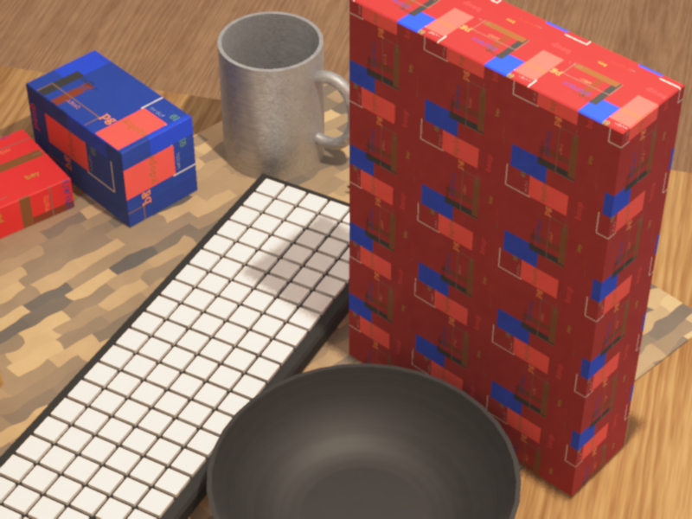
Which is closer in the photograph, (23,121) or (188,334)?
(188,334)

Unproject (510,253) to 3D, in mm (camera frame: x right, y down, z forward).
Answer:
(98, -4, 961)

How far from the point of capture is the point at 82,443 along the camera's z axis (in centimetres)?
105.6

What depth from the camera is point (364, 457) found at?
106.3 cm

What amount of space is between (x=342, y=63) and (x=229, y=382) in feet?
6.382

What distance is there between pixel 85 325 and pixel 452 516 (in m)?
0.312

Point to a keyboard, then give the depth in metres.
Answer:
(188, 364), 1.113 metres

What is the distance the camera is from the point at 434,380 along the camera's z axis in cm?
106.2

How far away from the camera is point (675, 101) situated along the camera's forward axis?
88.1 centimetres

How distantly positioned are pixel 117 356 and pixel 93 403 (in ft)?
0.148

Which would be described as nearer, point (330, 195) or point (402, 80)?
point (402, 80)

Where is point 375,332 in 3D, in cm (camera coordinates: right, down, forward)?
(2.0, 5.0, 110.2)

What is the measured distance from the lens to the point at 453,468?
1046 mm

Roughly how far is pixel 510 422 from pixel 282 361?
0.167 metres

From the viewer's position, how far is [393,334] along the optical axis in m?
1.089

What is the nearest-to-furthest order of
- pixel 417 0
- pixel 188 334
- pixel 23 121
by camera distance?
pixel 417 0 → pixel 188 334 → pixel 23 121

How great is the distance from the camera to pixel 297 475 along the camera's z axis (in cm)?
105.1

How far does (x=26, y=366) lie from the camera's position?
1132 millimetres
